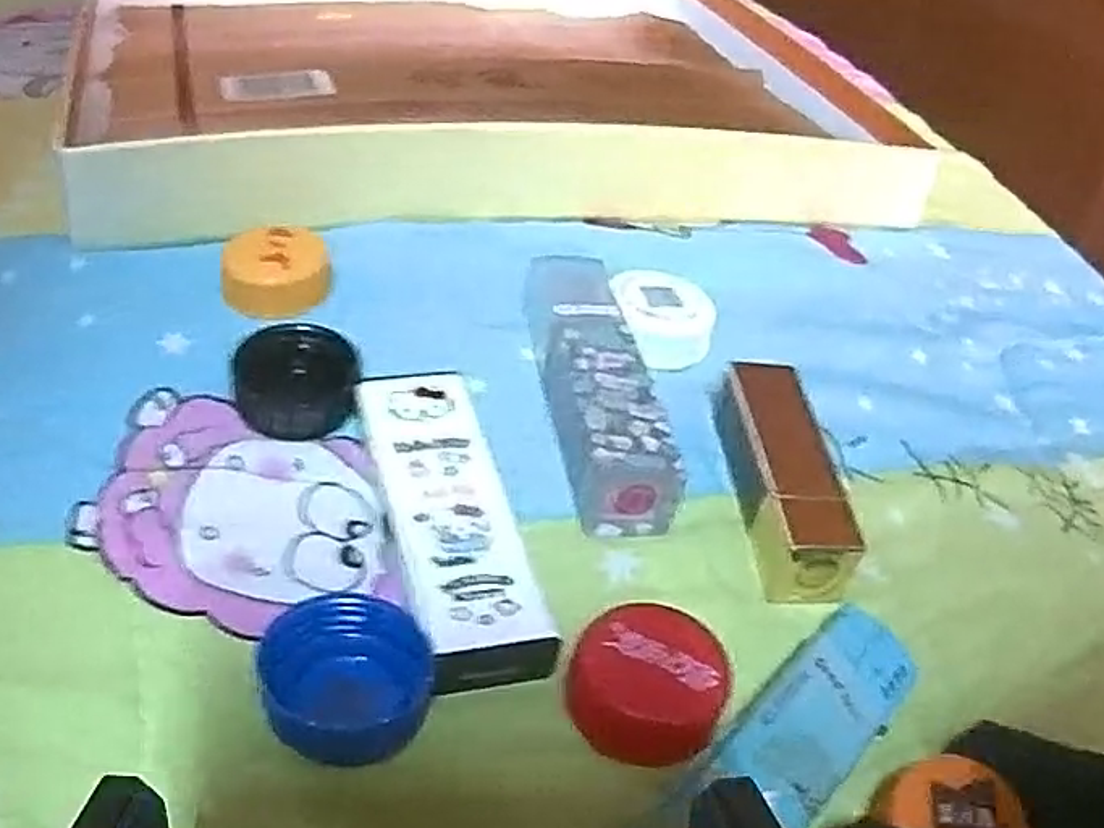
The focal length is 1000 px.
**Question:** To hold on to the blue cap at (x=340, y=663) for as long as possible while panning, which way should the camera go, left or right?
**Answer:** left

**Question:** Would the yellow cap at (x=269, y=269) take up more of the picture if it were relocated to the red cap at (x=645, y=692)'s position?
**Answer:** yes

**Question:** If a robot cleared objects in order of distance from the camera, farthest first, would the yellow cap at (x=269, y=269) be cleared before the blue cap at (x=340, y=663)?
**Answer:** yes

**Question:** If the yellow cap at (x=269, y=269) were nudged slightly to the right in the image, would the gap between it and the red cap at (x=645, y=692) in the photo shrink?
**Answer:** yes

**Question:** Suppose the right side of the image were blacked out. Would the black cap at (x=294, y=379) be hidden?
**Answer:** no

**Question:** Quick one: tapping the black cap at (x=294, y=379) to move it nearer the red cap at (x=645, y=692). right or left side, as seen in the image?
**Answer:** left

